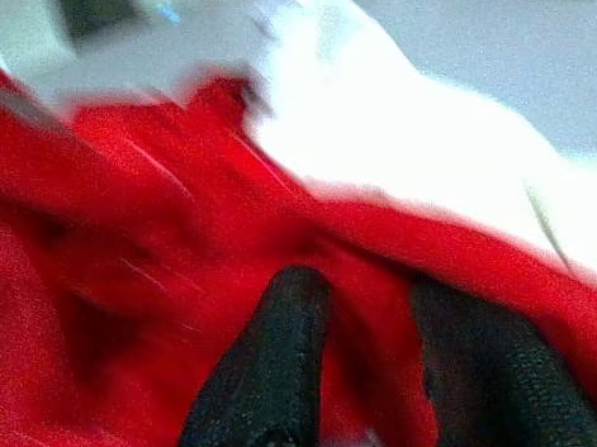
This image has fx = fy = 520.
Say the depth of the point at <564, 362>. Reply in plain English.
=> The point at <564, 362> sits about 0.060 metres away.
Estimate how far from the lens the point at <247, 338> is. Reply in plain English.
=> 0.075 metres or so.
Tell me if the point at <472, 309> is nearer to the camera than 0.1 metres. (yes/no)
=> Yes.
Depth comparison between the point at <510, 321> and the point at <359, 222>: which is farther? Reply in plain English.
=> It's the point at <359, 222>.
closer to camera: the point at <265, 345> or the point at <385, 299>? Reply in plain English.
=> That would be the point at <265, 345>.
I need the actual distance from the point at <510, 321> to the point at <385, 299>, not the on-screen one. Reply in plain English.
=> Around 0.029 metres.
